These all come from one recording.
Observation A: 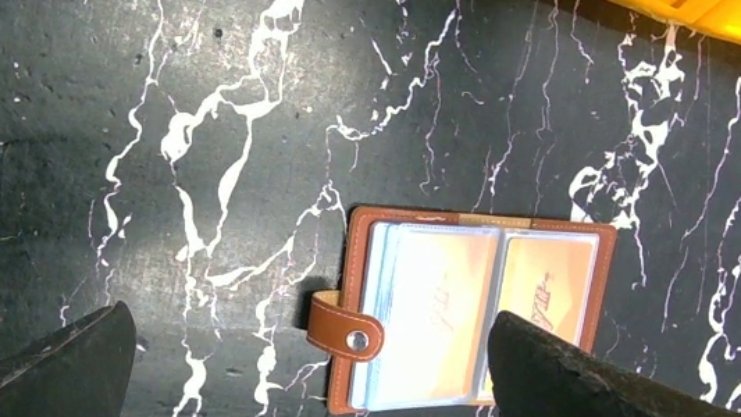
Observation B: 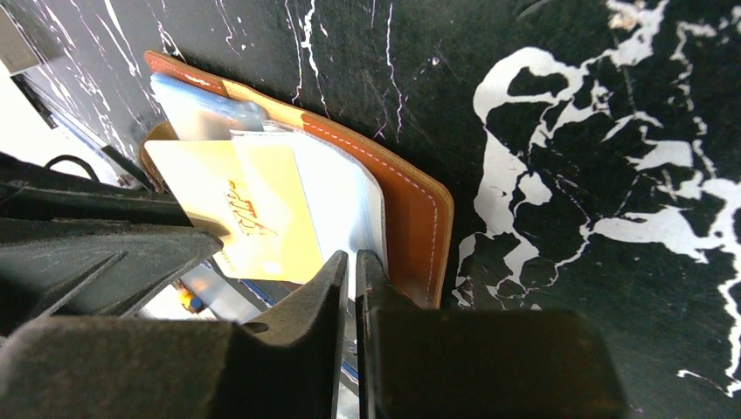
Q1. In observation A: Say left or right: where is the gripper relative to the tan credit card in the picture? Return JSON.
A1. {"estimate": "left"}

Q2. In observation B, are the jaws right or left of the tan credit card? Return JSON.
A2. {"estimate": "right"}

